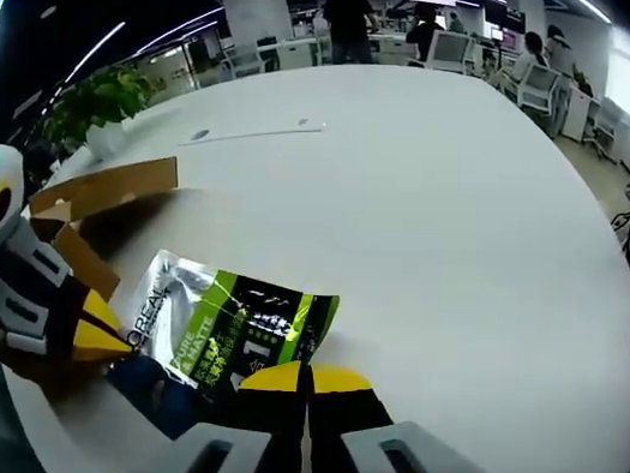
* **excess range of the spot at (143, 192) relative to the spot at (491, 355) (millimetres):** 112
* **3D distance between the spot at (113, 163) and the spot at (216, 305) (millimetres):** 635
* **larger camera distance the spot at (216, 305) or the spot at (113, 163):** spot at (113, 163)
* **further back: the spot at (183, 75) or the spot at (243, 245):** spot at (183, 75)
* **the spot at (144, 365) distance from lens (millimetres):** 128
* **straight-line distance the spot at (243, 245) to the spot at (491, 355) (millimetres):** 210
